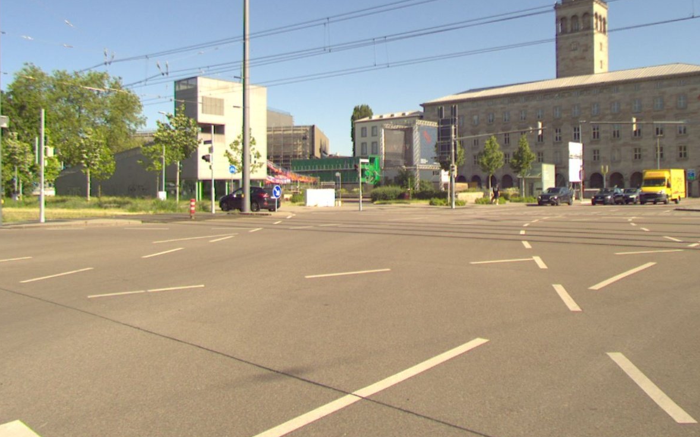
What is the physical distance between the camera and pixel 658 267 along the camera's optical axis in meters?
9.25

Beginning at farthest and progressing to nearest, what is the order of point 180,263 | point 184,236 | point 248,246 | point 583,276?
point 184,236 > point 248,246 > point 180,263 > point 583,276

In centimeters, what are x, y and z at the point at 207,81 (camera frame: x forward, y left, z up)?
(6441, 1553, 1455)

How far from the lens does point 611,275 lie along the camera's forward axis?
863 cm

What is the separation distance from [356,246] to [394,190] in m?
48.8

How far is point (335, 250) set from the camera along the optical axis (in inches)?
490

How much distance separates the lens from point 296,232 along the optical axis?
17.6m

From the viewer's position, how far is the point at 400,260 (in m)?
10.7

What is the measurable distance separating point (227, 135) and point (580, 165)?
3925 centimetres

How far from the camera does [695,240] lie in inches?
527

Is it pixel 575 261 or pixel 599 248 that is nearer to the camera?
pixel 575 261

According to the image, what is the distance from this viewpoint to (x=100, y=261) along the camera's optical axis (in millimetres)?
11697

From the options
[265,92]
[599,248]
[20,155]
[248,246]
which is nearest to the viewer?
[599,248]

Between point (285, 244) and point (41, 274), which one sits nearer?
point (41, 274)

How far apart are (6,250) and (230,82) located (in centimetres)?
5511

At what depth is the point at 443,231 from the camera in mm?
17187

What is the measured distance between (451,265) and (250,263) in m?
3.53

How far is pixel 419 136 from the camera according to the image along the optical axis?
64705mm

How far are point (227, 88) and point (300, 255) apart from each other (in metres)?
58.2

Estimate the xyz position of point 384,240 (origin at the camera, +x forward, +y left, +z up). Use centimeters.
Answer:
(1456, -84, -51)

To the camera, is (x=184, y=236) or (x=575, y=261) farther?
(x=184, y=236)

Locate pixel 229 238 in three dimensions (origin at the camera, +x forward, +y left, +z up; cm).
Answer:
(1592, 319, -50)

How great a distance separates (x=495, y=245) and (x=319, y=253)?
12.7 ft
